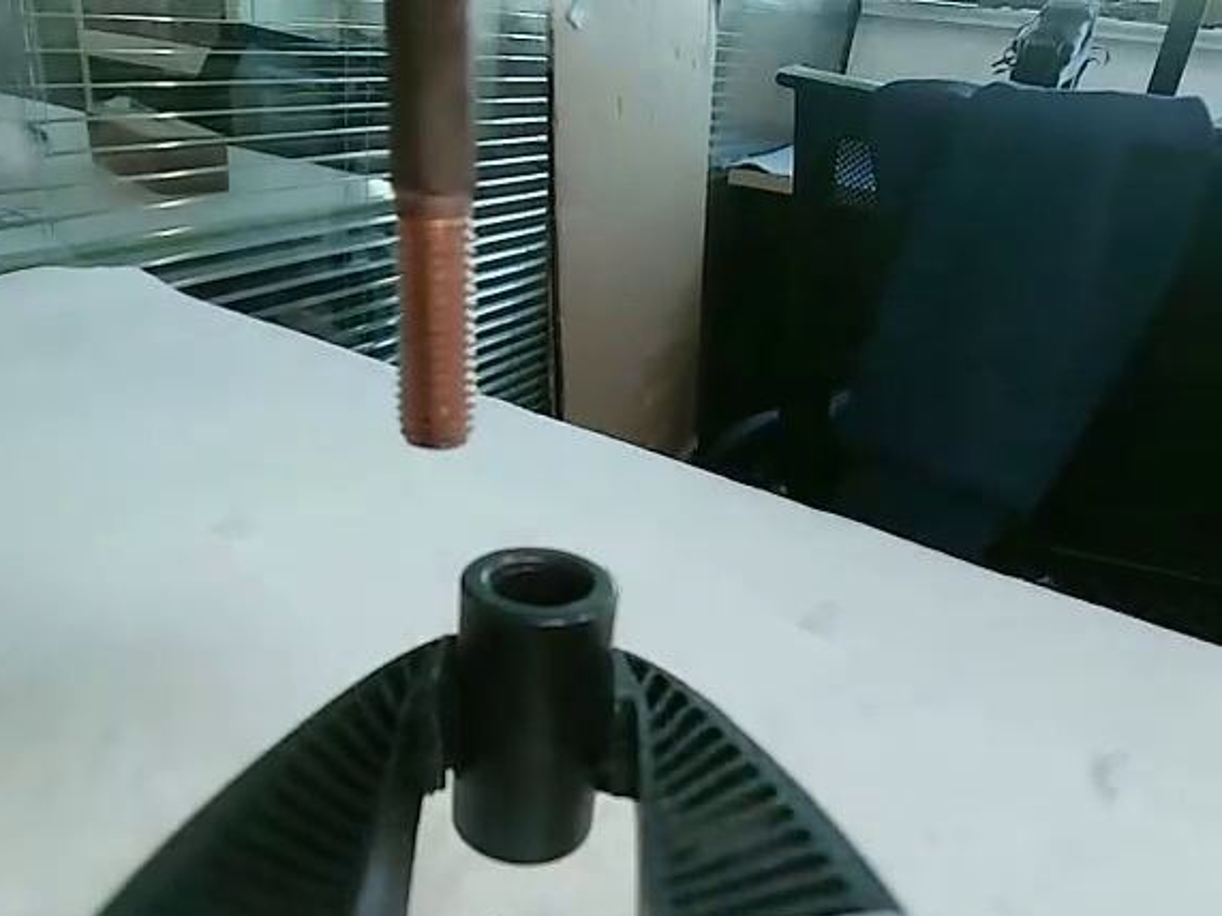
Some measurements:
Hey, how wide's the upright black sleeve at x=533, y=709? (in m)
0.020 meters
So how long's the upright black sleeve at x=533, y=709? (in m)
Roughly 0.041 meters at its longest.
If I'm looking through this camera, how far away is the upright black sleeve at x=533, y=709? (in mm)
It's roughly 117 millimeters from the lens.
